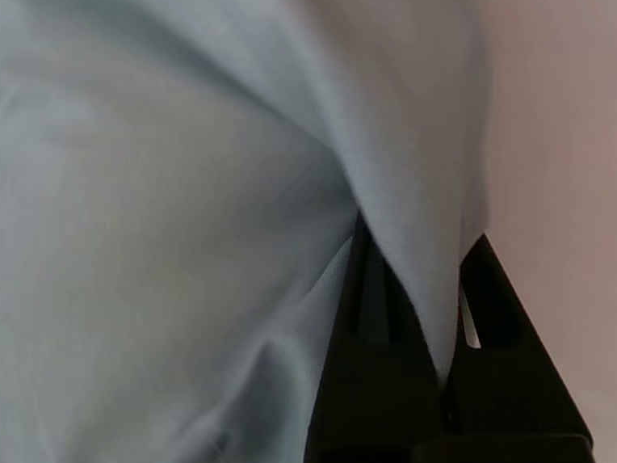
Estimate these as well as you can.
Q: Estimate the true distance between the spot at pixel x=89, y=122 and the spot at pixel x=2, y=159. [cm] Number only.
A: 2.7
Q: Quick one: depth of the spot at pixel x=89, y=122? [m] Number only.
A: 0.151
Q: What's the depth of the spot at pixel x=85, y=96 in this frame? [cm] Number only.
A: 15.0
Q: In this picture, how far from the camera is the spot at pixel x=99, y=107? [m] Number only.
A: 0.150
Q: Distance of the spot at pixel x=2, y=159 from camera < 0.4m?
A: Yep
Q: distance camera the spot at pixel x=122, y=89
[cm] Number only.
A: 14.9
